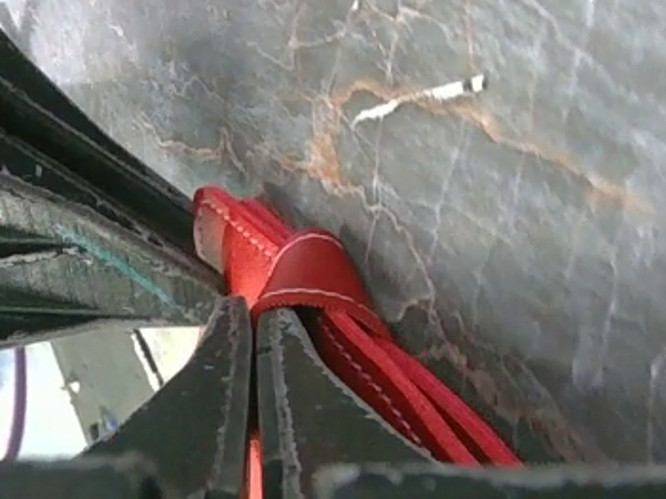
(1) Compared with the point at <323, 88>, is the point at <177, 93> closer to the camera?
[1] Yes
[2] No
Solution: 2
(2) Give me the range from the camera to the point at <323, 192>.
[1] 23.3 inches
[2] 15.0 inches
[3] 6.2 inches
[4] 9.6 inches
Solution: 3
(3) What's the camera's distance to the point at <575, 460>?
[1] 7.1 inches
[2] 4.5 inches
Solution: 2
(4) How far do you reckon the point at <323, 192> is from the point at <97, 323>?
[1] 2.5 inches
[2] 4.3 inches
Solution: 1
(5) hey which is further back, the point at <429, 241> or the point at <97, 323>
[1] the point at <429, 241>
[2] the point at <97, 323>
Solution: 2
(6) What is the distance between the camera and the point at <351, 228>?
[1] 3.4 inches
[2] 5.9 inches
[3] 1.9 inches
Solution: 2
(7) What distance is there between the point at <323, 88> and the point at <575, 460>?
[1] 3.0 inches
[2] 1.8 inches
[3] 7.9 inches
[4] 4.9 inches
Solution: 1
